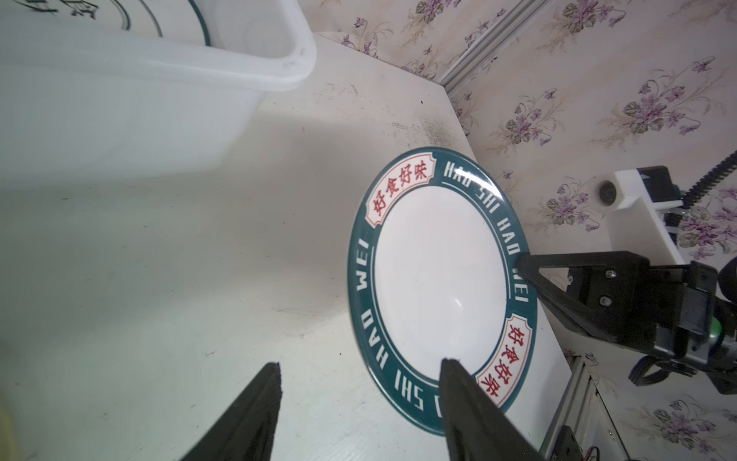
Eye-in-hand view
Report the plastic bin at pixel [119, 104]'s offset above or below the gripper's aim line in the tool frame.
Up by 8.1 centimetres.
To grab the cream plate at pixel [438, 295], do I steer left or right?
Right.
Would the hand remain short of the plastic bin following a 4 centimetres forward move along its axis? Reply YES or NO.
YES.
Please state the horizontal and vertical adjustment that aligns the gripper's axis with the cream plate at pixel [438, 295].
Right by 5.4 centimetres / down by 3.8 centimetres.
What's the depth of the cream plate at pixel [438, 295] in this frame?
18.8 centimetres.
